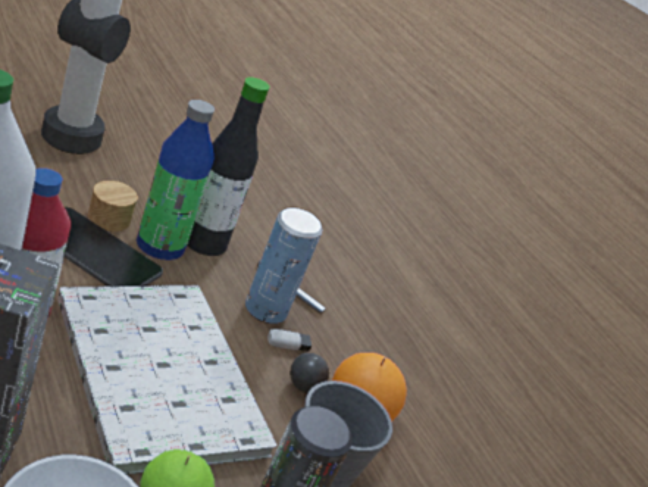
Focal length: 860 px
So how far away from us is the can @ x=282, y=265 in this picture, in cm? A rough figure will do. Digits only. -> 97
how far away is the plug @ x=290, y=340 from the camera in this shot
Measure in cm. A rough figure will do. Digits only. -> 98
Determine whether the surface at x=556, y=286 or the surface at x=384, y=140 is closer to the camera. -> surface at x=556, y=286
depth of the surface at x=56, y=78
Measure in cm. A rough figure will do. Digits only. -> 134
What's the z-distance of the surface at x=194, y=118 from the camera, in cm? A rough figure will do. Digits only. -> 96
